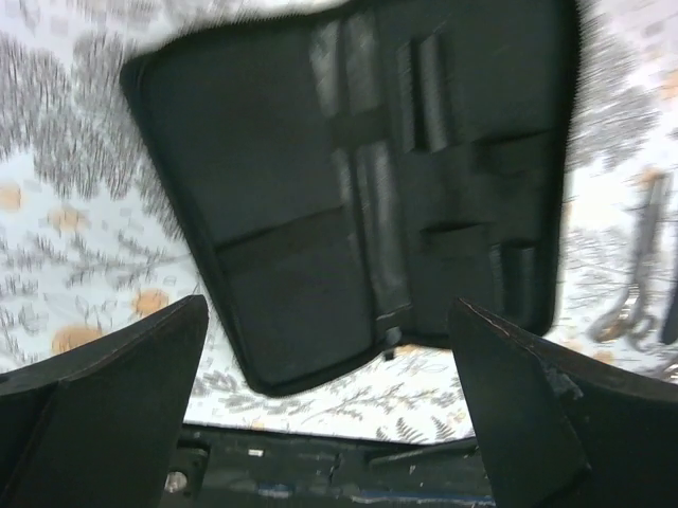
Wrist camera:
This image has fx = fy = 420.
**Question:** How far from the camera would you say the surface at (x=529, y=32) is?
**Answer:** 7.5 inches

**Question:** Work out how far the surface at (x=493, y=66) is from the camera's viewpoint.
**Answer:** 7.8 inches

**Question:** Work out how far the surface at (x=614, y=40) is from the camera's viewpoint.
**Answer:** 9.0 inches

**Question:** Please report the distance between the lens and the surface at (x=92, y=448).
**Answer:** 3.1 inches

**Question:** The surface at (x=391, y=29) — depth?
**Answer:** 7.7 inches

**Question:** Range to the surface at (x=497, y=168)?
**Answer:** 8.7 inches

